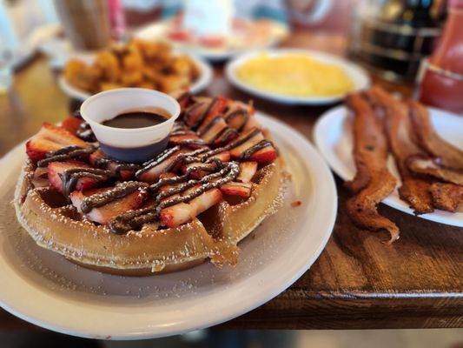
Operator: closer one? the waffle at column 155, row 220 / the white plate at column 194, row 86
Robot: The waffle
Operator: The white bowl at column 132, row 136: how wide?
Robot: 6.4 centimetres
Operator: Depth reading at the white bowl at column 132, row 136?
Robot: 34.6 centimetres
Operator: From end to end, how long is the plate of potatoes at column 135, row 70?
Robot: 16.4 centimetres
